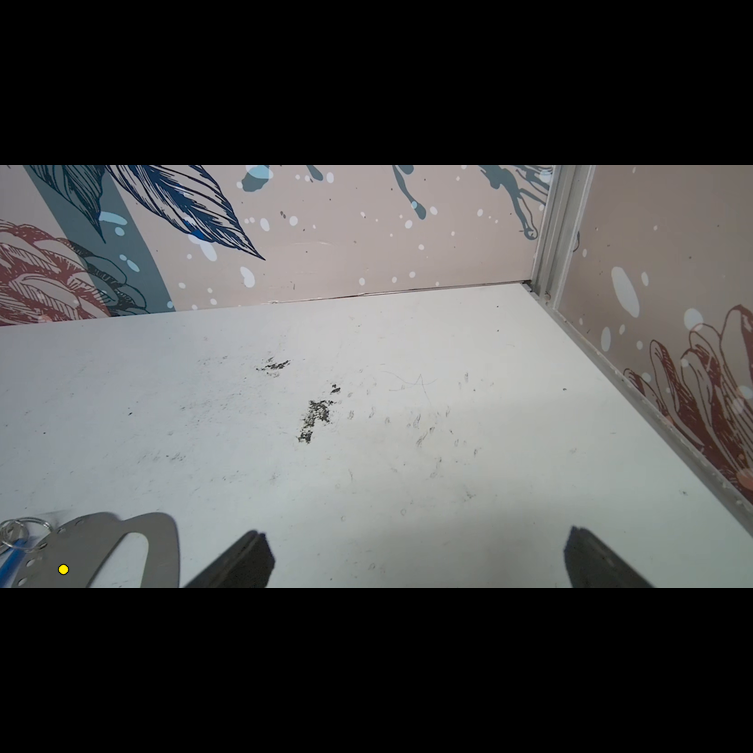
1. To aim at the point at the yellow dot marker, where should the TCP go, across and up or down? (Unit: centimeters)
21.3 cm left, 9.3 cm down.
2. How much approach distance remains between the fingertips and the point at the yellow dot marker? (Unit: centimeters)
5.0 cm.
